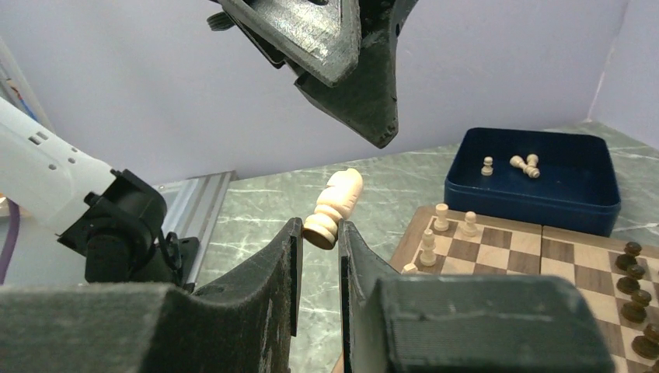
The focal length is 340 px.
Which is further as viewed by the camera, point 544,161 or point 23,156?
point 544,161

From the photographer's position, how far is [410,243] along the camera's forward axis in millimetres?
389

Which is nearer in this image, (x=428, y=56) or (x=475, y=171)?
(x=475, y=171)

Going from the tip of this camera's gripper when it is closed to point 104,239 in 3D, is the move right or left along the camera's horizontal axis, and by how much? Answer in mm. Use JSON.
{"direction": "left", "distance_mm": 204}

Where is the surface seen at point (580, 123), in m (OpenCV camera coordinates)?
(0.491, -0.124, 0.668)

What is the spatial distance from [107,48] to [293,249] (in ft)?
1.939

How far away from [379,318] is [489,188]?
51.5cm

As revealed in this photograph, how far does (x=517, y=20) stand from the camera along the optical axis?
55.7cm

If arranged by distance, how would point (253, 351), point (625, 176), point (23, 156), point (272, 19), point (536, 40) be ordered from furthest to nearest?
point (536, 40) → point (625, 176) → point (23, 156) → point (272, 19) → point (253, 351)

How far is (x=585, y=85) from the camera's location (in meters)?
0.629

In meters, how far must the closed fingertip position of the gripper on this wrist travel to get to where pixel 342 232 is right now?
0.028

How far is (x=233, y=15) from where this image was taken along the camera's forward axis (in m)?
0.146

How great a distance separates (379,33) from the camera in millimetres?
176

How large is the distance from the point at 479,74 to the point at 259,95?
0.390 metres

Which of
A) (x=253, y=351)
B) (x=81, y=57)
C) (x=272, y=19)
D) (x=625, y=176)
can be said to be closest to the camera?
(x=253, y=351)

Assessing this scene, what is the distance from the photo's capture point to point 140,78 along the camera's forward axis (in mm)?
550

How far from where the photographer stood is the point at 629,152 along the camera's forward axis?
0.527 m

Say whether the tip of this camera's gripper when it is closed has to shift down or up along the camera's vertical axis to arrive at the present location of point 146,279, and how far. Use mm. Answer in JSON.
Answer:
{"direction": "down", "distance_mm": 81}

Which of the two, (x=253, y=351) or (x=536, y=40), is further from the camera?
(x=536, y=40)

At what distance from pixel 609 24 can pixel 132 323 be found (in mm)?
788

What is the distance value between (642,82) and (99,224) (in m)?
0.786

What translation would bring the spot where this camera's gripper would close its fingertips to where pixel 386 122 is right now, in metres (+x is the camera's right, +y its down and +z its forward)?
(0.030, -0.048, 0.009)

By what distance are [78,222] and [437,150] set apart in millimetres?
536

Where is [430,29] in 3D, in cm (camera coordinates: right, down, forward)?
(15.7, -25.5, 55.2)

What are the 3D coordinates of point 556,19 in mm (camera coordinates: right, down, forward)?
(373, -278, 562)

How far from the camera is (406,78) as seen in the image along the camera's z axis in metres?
0.588

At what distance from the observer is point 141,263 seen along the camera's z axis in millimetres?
338
